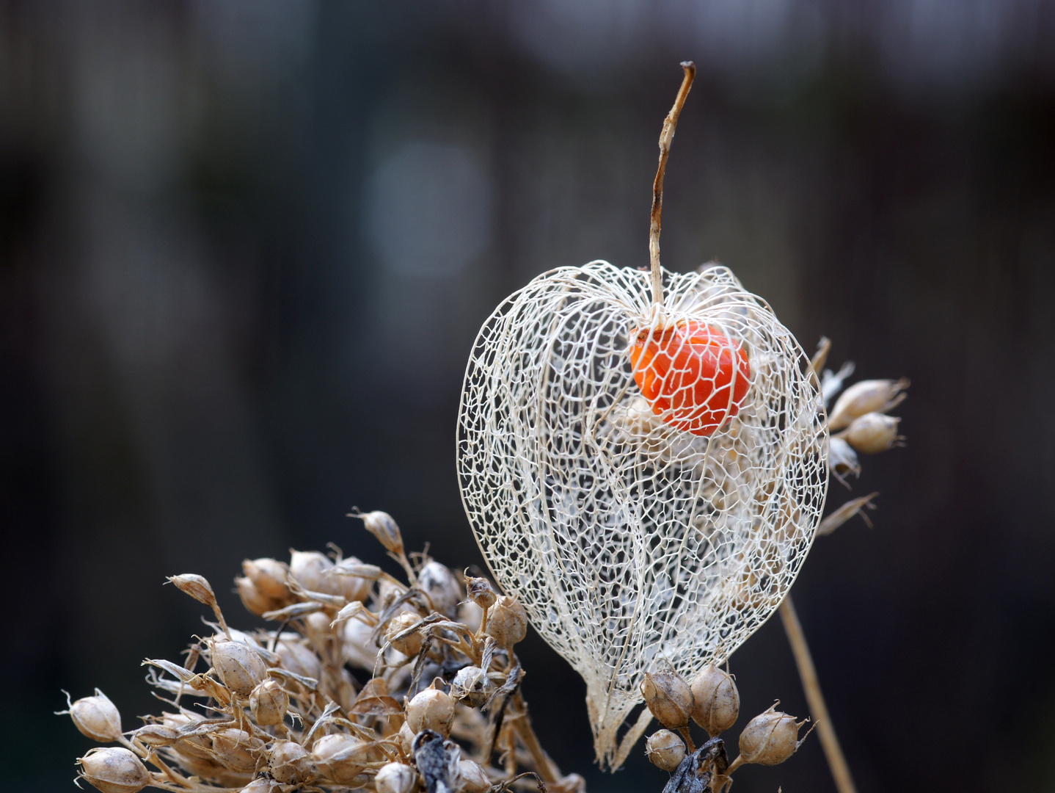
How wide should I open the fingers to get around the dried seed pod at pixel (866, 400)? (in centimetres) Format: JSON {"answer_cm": 0.4}
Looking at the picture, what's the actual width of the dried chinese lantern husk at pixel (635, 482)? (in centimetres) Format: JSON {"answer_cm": 3.9}
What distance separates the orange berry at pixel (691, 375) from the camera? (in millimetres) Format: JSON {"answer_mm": 102}
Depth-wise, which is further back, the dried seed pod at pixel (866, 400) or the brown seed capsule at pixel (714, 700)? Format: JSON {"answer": "dried seed pod"}
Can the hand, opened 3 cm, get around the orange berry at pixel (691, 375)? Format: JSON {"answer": true}
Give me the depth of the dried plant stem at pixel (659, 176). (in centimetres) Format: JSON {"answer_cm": 9.9}
